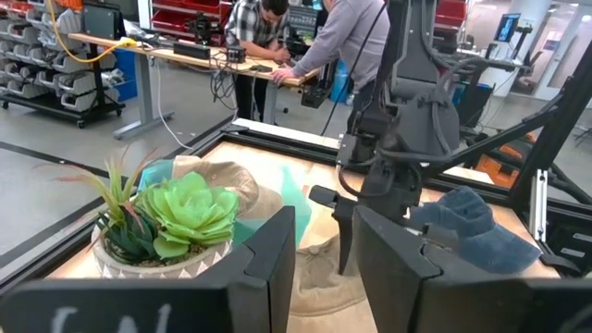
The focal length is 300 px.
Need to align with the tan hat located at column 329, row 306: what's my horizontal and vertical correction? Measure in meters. 0.024 m to the right and 0.205 m down
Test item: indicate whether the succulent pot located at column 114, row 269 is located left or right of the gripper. Left
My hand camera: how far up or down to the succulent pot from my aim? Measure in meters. 0.111 m down
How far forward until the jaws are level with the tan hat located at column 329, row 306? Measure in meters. 0.167 m
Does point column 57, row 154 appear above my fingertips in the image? Yes
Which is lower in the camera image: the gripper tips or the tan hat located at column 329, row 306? The tan hat located at column 329, row 306
